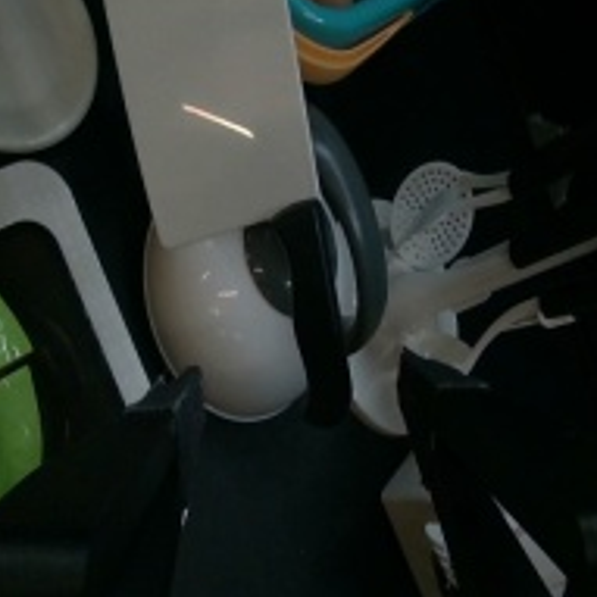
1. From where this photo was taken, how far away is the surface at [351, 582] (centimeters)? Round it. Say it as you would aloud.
Thirty-four centimetres
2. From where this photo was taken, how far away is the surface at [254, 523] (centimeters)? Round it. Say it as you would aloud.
Thirty-one centimetres
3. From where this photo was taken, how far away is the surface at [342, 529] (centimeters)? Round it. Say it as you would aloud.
Thirty-five centimetres
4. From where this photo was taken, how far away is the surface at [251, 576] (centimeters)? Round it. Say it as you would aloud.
Thirty centimetres
